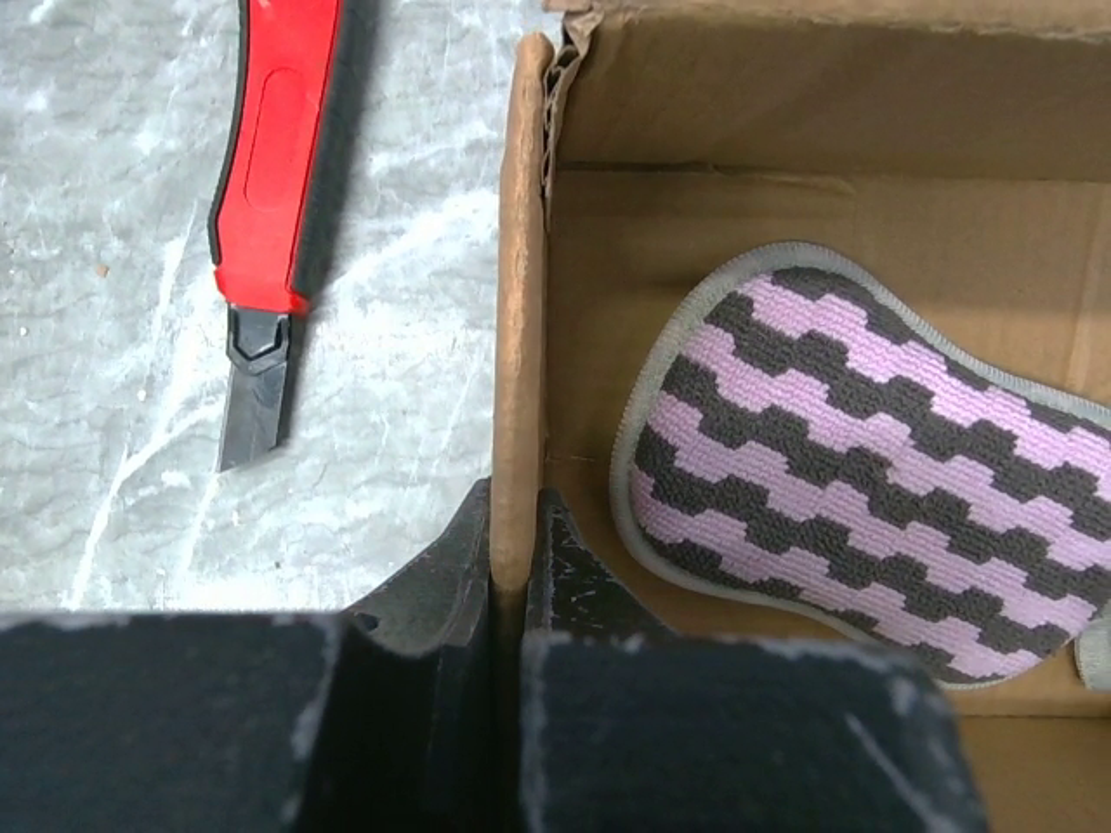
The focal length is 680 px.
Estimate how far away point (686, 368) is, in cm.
16.1
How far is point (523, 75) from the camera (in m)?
0.11
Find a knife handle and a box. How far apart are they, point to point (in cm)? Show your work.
Knife handle: at (287, 35), depth ≈ 20.1 cm
Box: at (924, 137), depth ≈ 14.9 cm
Gap across the image ≈ 17.0 cm
Depth gap = 20.1 - 14.9 = 5.2 cm
Total distance = sqrt(gap across the image^2 + depth gap^2) = sqrt(17.0^2 + 5.2^2) = 17.8 cm
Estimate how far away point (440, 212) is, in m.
0.22
